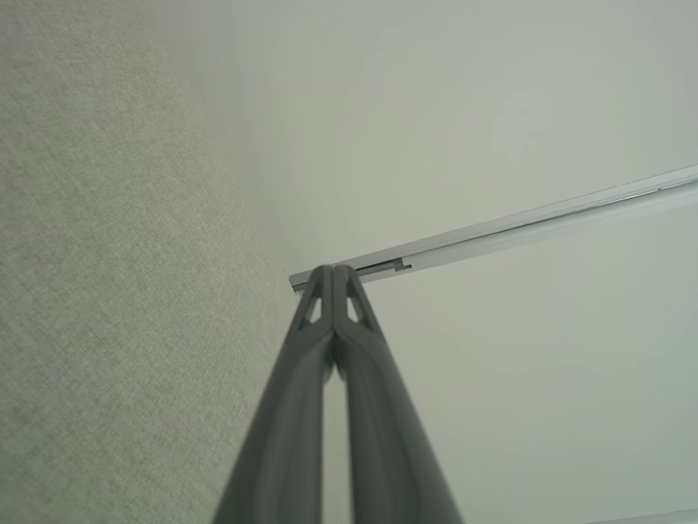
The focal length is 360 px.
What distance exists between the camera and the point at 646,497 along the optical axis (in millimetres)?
918

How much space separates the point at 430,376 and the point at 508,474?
1.170ft

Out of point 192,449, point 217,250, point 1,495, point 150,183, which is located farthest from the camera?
point 217,250

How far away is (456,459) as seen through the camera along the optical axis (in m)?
0.995

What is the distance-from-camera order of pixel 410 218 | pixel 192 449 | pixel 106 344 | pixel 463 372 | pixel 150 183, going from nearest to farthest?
pixel 106 344, pixel 192 449, pixel 150 183, pixel 410 218, pixel 463 372

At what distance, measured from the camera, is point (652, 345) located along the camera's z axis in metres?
0.764

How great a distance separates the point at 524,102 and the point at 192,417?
2.144 feet

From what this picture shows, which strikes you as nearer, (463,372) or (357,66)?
(357,66)

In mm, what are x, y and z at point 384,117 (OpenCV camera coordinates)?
(64, -256, 626)

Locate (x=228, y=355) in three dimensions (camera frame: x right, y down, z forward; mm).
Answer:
(-92, 71, 272)

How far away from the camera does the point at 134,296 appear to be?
0.204 meters

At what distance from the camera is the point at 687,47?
535 millimetres

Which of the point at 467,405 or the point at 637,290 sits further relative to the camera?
the point at 467,405

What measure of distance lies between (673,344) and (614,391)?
0.525 feet

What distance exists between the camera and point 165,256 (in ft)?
0.777

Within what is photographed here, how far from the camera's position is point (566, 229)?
692 mm

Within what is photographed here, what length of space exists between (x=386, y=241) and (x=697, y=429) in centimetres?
84.0

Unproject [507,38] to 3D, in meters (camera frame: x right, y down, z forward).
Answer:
(0.253, -0.357, 0.554)

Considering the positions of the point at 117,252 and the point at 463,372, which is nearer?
the point at 117,252

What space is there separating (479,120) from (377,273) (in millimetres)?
349

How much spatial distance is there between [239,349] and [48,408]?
0.146 metres

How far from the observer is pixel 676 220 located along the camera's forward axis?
0.651 m

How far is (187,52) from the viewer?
0.602 meters
